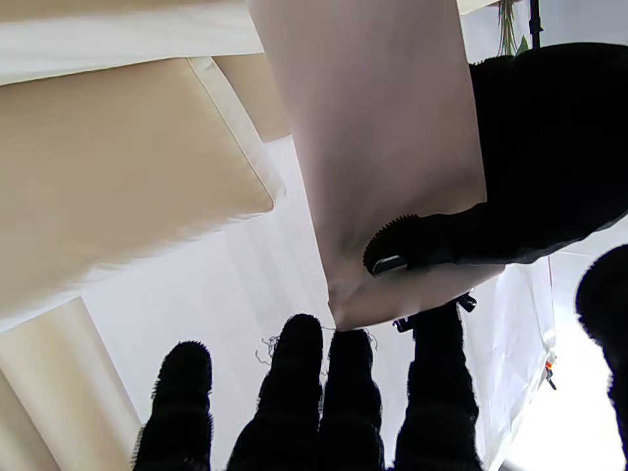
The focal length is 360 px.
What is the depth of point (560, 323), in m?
1.18
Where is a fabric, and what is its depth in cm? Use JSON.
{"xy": [112, 164], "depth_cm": 38.4}
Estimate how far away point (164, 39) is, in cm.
40.0
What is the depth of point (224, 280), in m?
0.49
